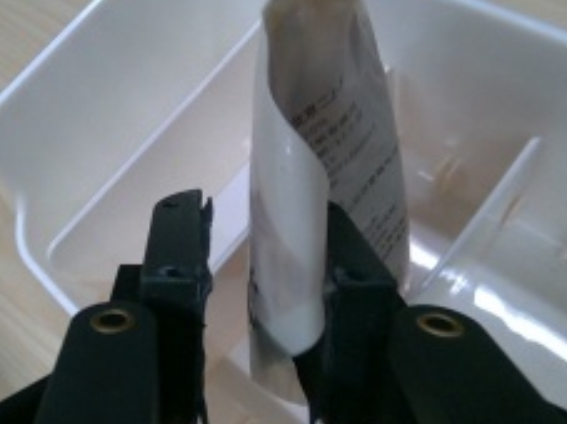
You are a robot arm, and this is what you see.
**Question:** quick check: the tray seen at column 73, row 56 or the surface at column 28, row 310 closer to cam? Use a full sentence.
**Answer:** When the tray seen at column 73, row 56 and the surface at column 28, row 310 are compared by distance to the camera, the closer is the tray seen at column 73, row 56.

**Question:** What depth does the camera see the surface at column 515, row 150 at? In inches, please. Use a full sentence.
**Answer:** Measured from the camera, the surface at column 515, row 150 is 7 in away.

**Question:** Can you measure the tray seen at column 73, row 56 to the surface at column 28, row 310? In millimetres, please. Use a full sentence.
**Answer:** The distance from the tray seen at column 73, row 56 to the surface at column 28, row 310 is 124 mm.

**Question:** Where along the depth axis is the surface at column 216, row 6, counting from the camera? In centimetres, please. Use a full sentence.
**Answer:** The distance between the lens and the surface at column 216, row 6 is 22 cm.

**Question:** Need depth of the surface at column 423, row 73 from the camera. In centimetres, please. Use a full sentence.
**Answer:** The depth of the surface at column 423, row 73 is 19 cm.

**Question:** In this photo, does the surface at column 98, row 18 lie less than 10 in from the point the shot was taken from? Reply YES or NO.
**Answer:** YES.

